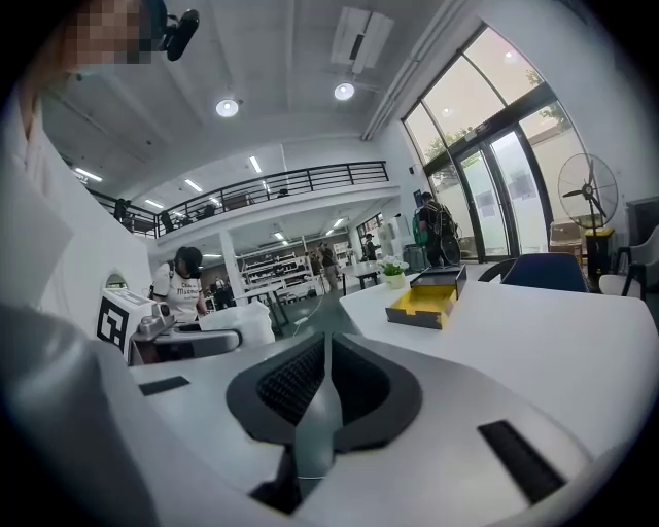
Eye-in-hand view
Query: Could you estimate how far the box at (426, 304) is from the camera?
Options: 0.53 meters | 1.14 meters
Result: 0.53 meters
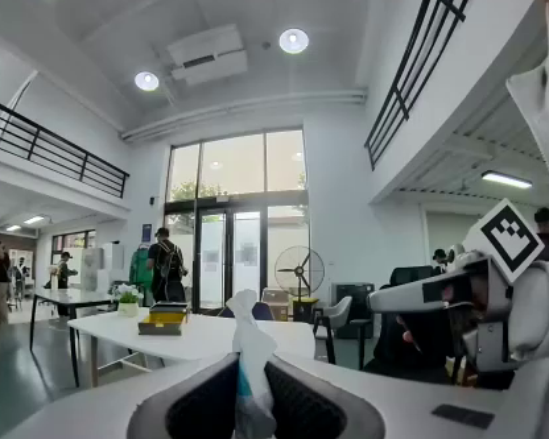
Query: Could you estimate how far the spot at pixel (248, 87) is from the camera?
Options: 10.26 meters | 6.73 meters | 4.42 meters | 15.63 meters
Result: 4.42 meters
